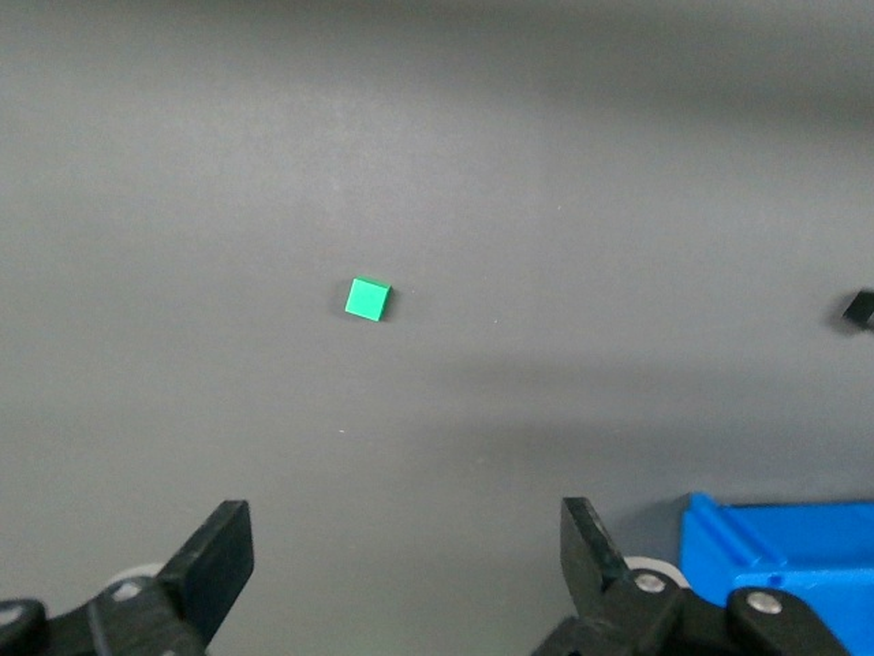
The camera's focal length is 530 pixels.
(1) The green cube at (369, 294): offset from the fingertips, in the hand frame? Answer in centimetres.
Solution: left 6.7 cm, up 6.9 cm, forward 40.5 cm
